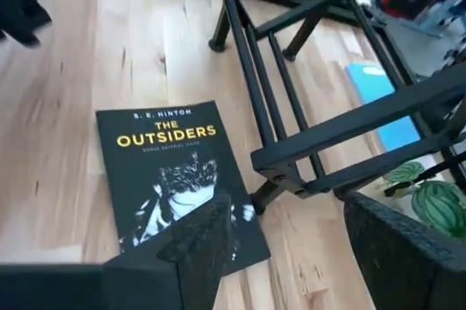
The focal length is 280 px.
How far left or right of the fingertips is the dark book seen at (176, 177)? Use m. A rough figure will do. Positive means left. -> 0.11
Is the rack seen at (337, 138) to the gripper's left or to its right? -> right
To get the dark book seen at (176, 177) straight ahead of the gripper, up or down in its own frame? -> down
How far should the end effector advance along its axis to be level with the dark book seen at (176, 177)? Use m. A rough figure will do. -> 0.19
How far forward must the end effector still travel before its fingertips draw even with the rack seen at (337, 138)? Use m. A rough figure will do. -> 0.11
